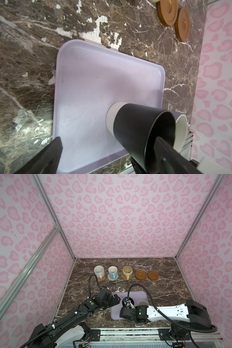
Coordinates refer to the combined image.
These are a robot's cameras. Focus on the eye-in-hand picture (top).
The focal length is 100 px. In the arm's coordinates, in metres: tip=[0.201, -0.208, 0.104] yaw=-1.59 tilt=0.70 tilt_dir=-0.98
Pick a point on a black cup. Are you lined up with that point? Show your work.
Black cup: at (137, 120)
Going straight down, the gripper lands at: (75, 114)
Gap right in the image ≈ 0.066 m
Gap up in the image ≈ 0.000 m
Image right, in the arm's axes = (cos(yaw), sin(yaw)) = (cos(-1.59), sin(-1.59)) = (-0.019, -1.000)
Image up, in the arm's axes = (-sin(yaw), cos(yaw)) = (1.000, -0.019)
Move = gap right * image right + gap up * image up = 0.066 * (-0.019, -1.000) + 0.000 * (1.000, -0.019) = (-0.001, -0.066) m
Goal = tip + move = (0.201, -0.208) + (-0.001, -0.066) = (0.200, -0.274) m
Distance to move = sqrt((-0.001)^2 + (-0.066)^2) = 0.066 m
Lined up (within 0.02 m)? 0.066 >= 0.02, so no
